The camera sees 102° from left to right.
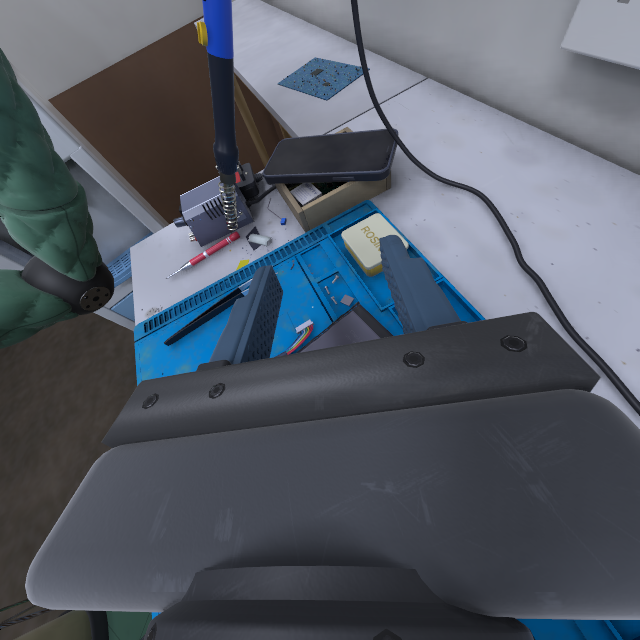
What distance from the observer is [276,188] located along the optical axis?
344 mm

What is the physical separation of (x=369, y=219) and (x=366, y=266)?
5.6 cm

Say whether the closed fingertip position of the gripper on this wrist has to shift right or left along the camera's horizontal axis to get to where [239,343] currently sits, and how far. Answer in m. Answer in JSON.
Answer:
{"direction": "left", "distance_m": 0.036}

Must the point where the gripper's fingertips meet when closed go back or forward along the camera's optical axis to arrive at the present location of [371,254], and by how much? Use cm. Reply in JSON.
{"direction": "forward", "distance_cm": 8.2}

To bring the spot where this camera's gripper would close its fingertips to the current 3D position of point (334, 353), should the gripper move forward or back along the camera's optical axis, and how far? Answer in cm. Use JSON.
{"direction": "back", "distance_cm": 8.3}

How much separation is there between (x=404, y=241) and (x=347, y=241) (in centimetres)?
5.2

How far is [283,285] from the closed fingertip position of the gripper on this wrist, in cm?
12.0

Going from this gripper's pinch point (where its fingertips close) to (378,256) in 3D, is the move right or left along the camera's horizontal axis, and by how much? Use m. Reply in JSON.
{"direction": "right", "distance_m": 0.048}

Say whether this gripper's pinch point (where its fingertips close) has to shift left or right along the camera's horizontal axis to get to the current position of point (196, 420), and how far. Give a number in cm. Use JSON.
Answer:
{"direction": "left", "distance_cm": 3.4}

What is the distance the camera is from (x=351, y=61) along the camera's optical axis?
0.456 metres

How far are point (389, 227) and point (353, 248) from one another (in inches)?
1.54

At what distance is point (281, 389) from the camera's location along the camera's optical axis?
6.3 centimetres

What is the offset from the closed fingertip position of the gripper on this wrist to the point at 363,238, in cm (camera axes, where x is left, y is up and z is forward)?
(-3.7, 4.6, 9.3)

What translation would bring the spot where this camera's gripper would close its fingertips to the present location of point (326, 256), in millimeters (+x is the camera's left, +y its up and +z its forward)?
(-2, 35, 119)

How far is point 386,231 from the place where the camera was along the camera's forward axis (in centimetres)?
23.9

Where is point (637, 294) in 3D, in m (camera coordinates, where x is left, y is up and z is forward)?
(-0.228, 0.018, 0.185)

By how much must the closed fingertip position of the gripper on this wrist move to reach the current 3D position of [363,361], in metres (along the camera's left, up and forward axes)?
(-0.006, -0.041, -0.087)

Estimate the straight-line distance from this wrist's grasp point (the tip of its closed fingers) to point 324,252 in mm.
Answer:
129

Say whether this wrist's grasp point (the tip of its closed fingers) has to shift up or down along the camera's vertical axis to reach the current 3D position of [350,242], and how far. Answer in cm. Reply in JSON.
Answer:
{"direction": "up", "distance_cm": 4.3}

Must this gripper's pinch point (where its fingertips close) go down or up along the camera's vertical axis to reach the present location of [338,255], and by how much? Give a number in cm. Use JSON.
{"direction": "up", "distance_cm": 3.5}
